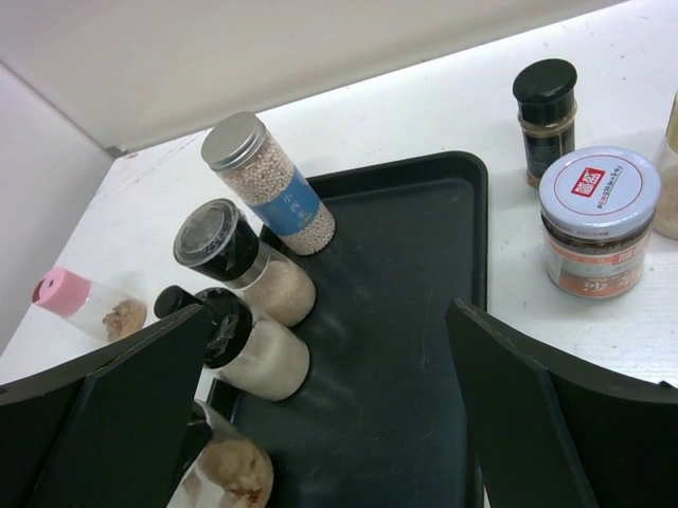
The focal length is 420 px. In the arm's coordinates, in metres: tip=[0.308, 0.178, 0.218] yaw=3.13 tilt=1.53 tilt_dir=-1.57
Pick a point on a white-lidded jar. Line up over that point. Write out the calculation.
White-lidded jar: at (599, 193)
Spot straight below the gripper: (460, 438)
Offset right in the image ≈ 0.123 m
Offset up in the image ≈ 0.097 m
Image right, in the arm's axes = (cos(yaw), sin(yaw)) = (cos(3.13), sin(3.13)) = (-1.000, 0.012)
Image up, in the arm's axes = (-sin(yaw), cos(yaw)) = (-0.012, -1.000)
Move = offset right · image right + offset up · image up = 0.123 · (-1.000, 0.012) + 0.097 · (-0.012, -1.000) = (-0.124, -0.096) m
New position = tip + move = (0.308, 0.178) + (-0.124, -0.096) = (0.184, 0.082) m
Distance to move = √((-0.124)² + (-0.096)²) = 0.157 m
Lined up already (within 0.02 m)? 0.157 ≥ 0.02, so no
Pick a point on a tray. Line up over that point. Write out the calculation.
Tray: at (371, 434)
Spot straight below the gripper: (460, 438)
Offset right in the image ≈ -0.066 m
Offset up in the image ≈ 0.011 m
Image right, in the arm's axes = (cos(yaw), sin(yaw)) = (cos(3.13), sin(3.13)) = (-1.000, 0.012)
Image up, in the arm's axes = (-sin(yaw), cos(yaw)) = (-0.012, -1.000)
Move = offset right · image right + offset up · image up = -0.066 · (-1.000, 0.012) + 0.011 · (-0.012, -1.000) = (0.066, -0.012) m
New position = tip + move = (0.308, 0.178) + (0.066, -0.012) = (0.374, 0.166) m
Distance to move = √(0.066² + (-0.012)²) = 0.067 m
Lined up already (within 0.02 m)? 0.067 ≥ 0.02, so no
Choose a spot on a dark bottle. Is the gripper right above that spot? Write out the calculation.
Dark bottle: at (545, 85)
Spot straight below the gripper: (460, 438)
Offset right in the image ≈ 0.123 m
Offset up in the image ≈ 0.192 m
Image right, in the arm's axes = (cos(yaw), sin(yaw)) = (cos(3.13), sin(3.13)) = (-1.000, 0.012)
Image up, in the arm's axes = (-sin(yaw), cos(yaw)) = (-0.012, -1.000)
Move = offset right · image right + offset up · image up = 0.123 · (-1.000, 0.012) + 0.192 · (-0.012, -1.000) = (-0.125, -0.191) m
New position = tip + move = (0.308, 0.178) + (-0.125, -0.191) = (0.183, -0.013) m
Distance to move = √((-0.125)² + (-0.191)²) = 0.228 m
Lined up (within 0.02 m)? 0.228 ≥ 0.02, so no
